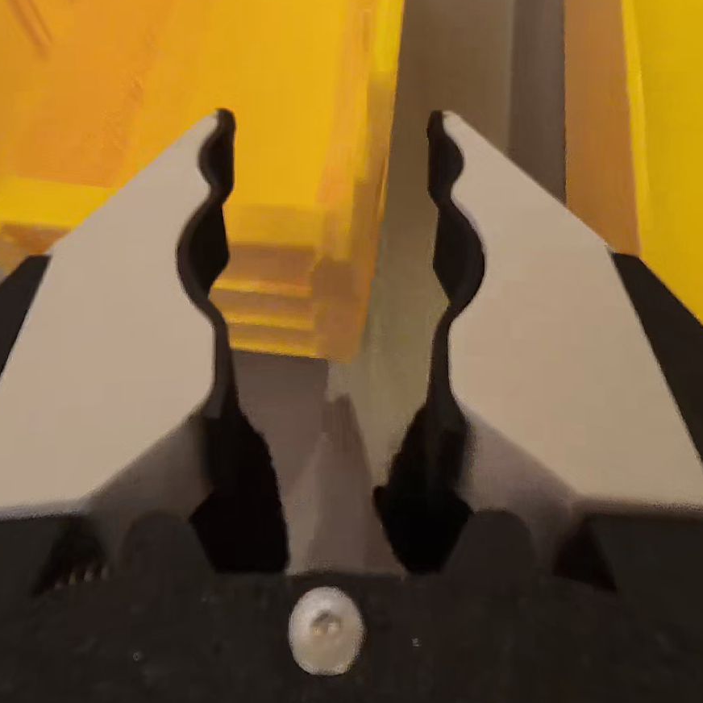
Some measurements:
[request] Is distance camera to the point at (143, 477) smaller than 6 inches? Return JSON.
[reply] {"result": true}
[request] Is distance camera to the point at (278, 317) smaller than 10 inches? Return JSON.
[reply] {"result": true}
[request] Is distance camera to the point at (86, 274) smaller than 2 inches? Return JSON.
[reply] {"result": false}
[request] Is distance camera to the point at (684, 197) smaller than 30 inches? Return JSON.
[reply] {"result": true}
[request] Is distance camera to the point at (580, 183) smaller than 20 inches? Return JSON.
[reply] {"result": true}
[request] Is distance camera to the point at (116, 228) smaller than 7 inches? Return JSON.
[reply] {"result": true}
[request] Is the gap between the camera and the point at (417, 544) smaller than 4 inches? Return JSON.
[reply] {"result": false}
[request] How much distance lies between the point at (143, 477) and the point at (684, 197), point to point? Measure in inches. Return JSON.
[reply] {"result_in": 10.5}
